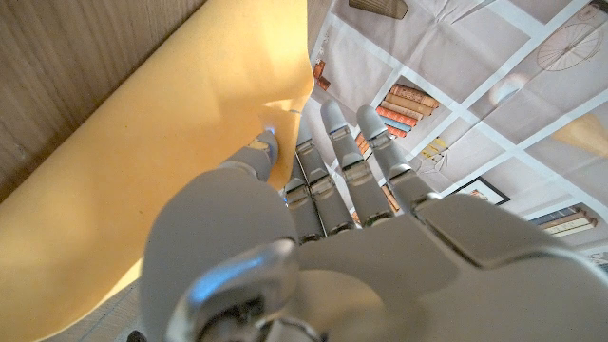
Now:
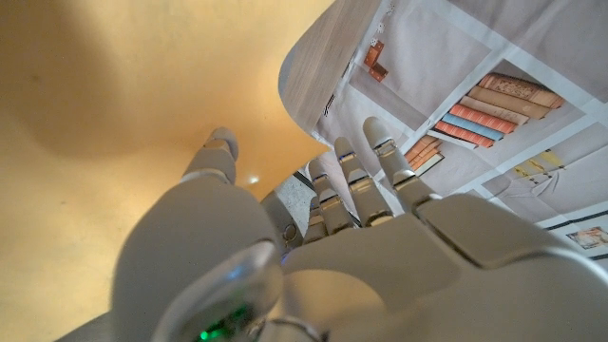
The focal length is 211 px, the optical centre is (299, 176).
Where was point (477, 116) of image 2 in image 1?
[393, 114]
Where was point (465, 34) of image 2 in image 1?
[376, 58]
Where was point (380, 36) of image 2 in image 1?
[322, 57]
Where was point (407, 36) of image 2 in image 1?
[340, 57]
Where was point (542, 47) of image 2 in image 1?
[421, 68]
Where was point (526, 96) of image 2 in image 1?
[419, 100]
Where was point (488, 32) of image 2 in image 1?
[389, 57]
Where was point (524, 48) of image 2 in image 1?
[411, 68]
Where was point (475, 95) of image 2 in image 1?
[389, 100]
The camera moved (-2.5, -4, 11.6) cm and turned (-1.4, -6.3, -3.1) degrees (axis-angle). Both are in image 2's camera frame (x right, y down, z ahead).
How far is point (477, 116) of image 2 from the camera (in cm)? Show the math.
In image 1: (393, 114)
Lens distortion: small
Corrected for the turn = (393, 114) rotated by (1.4, 6.3, 3.1) degrees = (427, 111)
Parallax in x = 427 - 477 = -50 px
Pixels from centre = 427 - 299 = 128 px
Depth = (focal length * move right - pixels from centre * move ahead) / parallax = (211 * (-2.5) - 128 * 11.6) / (-50) = (-527.5 - 1484.8) / (-50) = -2012.3 / (-50) = 40.2 cm
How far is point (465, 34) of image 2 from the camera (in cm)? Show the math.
In image 1: (376, 58)
Lens distortion: small, but non-square pixels can throw off triangulation
Depth ≈ 34.2 cm
